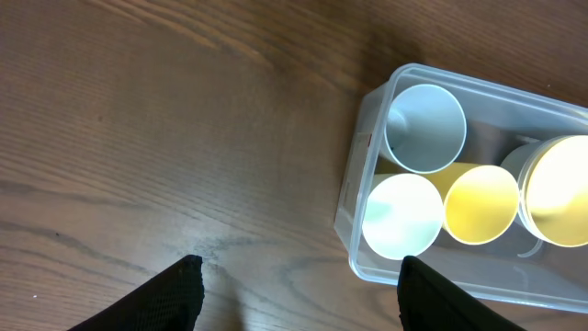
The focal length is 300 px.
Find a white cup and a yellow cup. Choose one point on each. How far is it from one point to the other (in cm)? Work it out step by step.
White cup: at (405, 211), depth ~ 26.6 cm
Yellow cup: at (479, 188), depth ~ 28.2 cm
Difference in the image plane ~ 7.8 cm
Depth difference = 28.2 - 26.6 = 1.6 cm
Distance = sqrt(difference in the image plane**2 + depth difference**2) = sqrt(7.8**2 + 1.6**2) = 8.0 cm
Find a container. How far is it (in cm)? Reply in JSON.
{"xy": [537, 279], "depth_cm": 37.7}
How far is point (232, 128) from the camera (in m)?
0.321
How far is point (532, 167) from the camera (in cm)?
30.7
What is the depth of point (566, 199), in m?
0.329
